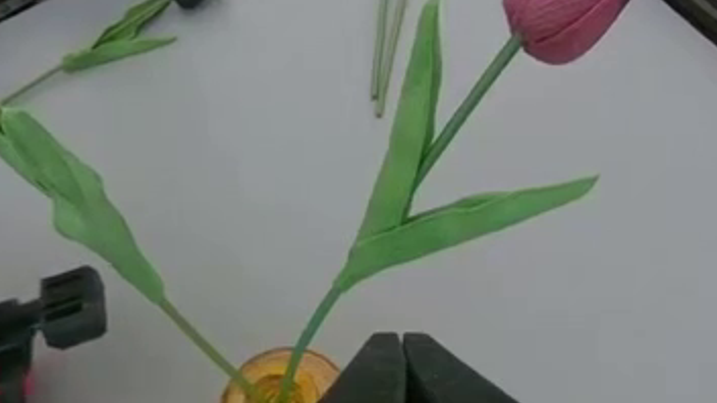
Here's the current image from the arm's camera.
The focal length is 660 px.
what is distance of the spot at pixel (630, 94) to the camera
A. 19.0 in
B. 40.7 in
A
Distance of the spot at pixel (379, 375) from the lens?
A. 1.3 in
B. 3.3 in
C. 5.4 in
D. 2.1 in
B
Distance of the spot at pixel (550, 60) from the lens?
A. 4.3 in
B. 8.3 in
B
Based on this photo, what's the distance between the spot at pixel (388, 387) and the spot at pixel (53, 401)?
A. 16.9 in
B. 170.9 in
C. 79.0 in
D. 36.5 in
A
How long would a straight line from the spot at pixel (630, 94) to the spot at pixel (550, 60) be?
A. 39.5 in
B. 6.6 in
C. 21.8 in
D. 12.0 in
D
For this image, determine the depth of the spot at pixel (214, 60).
A. 6.2 in
B. 41.7 in
C. 22.1 in
D. 11.7 in
C
Can you tell how far the spot at pixel (624, 300) is from the camera?
A. 16.2 in
B. 6.8 in
C. 10.5 in
A
